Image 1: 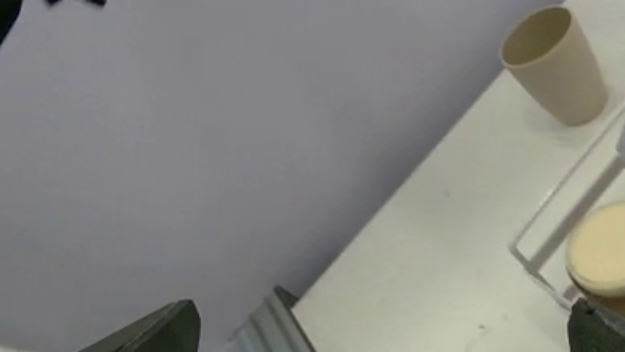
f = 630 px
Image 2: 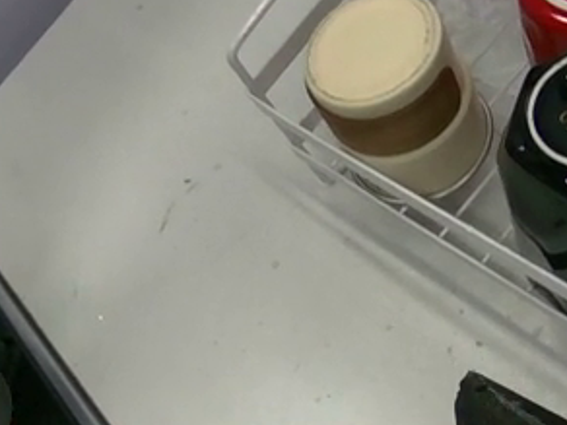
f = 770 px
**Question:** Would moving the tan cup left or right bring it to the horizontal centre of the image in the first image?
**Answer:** Left

